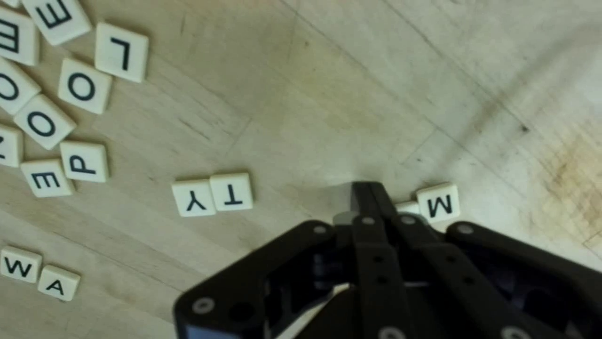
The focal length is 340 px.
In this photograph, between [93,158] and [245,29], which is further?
[93,158]

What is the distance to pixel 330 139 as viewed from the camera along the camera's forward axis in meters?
0.156

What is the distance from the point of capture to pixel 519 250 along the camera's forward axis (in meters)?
0.108

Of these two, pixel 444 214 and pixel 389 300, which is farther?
pixel 444 214

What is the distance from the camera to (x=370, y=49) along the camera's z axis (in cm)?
13.9

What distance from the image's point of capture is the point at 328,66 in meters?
0.142

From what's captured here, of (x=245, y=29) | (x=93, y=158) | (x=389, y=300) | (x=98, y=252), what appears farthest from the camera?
(x=98, y=252)

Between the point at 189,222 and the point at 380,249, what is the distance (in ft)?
0.368

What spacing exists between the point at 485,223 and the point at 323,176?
0.087 m

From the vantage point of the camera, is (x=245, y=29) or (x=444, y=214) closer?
(x=245, y=29)

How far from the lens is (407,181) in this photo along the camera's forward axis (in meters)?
0.166

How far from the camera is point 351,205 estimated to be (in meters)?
0.165

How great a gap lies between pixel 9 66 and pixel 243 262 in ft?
0.419

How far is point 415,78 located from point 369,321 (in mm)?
106

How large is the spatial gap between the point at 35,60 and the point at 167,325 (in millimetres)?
126

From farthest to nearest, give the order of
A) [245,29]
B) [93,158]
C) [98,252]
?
[98,252] → [93,158] → [245,29]

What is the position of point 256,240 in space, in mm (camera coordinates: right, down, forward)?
(-25, 37, 183)

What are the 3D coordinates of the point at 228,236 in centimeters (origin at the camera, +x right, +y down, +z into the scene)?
(-3.9, 3.5, 18.1)

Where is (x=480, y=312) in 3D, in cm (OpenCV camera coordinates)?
(3.8, 3.1, 7.5)

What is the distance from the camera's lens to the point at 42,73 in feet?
0.471

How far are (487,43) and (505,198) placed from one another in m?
0.076

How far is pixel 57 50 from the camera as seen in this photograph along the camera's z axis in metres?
0.139

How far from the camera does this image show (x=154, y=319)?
20.9cm
